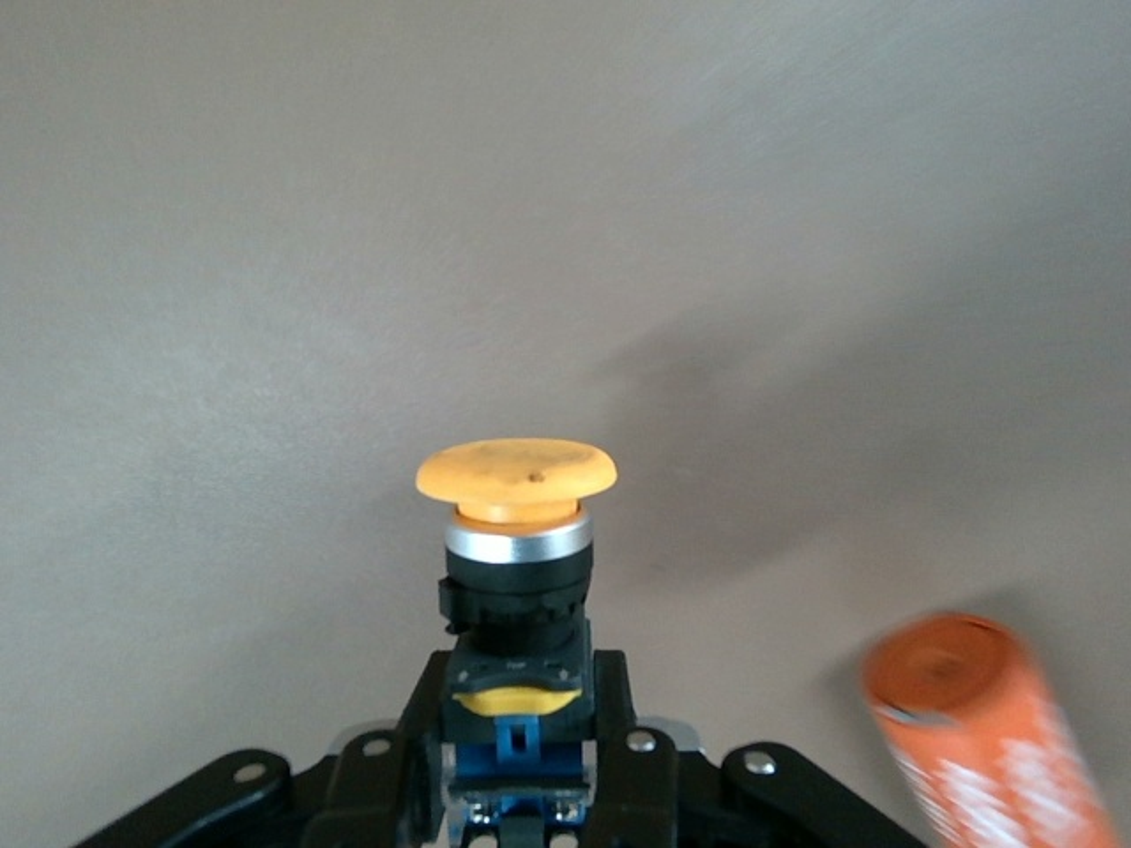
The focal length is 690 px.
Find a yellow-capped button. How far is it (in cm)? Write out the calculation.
Position in the image: (500, 481)
Edge pixels: (416, 481), (614, 481)
Size in the image = 614 - 416 = 198 px
True size ~ 3.9 cm
Depth = focal length * true size / size in the image = 690 * 3.9 / 198 = 13.6 cm
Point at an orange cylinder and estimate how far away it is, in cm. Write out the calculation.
Position in the image: (967, 714)
Edge pixels: (912, 786), (1060, 712)
Size in the image = sqrt((1060 - 912)**2 + (786 - 712)**2) = 165 px
True size ~ 4.7 cm
Depth = focal length * true size / size in the image = 690 * 4.7 / 165 = 19.7 cm
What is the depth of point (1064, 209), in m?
0.187
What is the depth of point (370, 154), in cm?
19.2
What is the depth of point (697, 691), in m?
0.227
